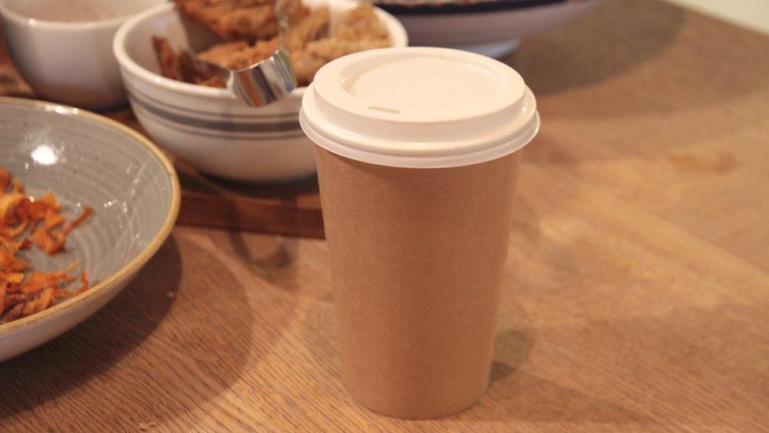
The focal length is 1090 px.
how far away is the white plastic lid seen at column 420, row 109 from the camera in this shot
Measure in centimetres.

Its depth is about 41.5 cm.

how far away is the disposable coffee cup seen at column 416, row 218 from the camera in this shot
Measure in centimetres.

Its depth is about 42.8 cm.

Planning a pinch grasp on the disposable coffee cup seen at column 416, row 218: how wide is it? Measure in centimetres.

Around 7.3 cm, I'd say.

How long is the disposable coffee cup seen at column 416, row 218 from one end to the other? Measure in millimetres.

Somewhere around 148 mm.

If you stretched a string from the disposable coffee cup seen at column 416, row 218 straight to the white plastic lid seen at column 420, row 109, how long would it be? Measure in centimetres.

The distance is about 4.3 cm.

